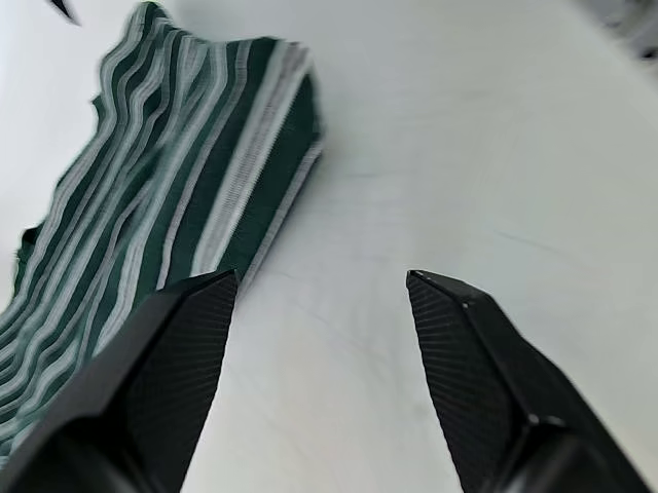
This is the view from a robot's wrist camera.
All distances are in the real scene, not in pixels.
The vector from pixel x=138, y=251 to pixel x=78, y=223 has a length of 13.0 centimetres.
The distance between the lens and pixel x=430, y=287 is 8.3 centimetres.
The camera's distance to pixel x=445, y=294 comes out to 7.3 centimetres.
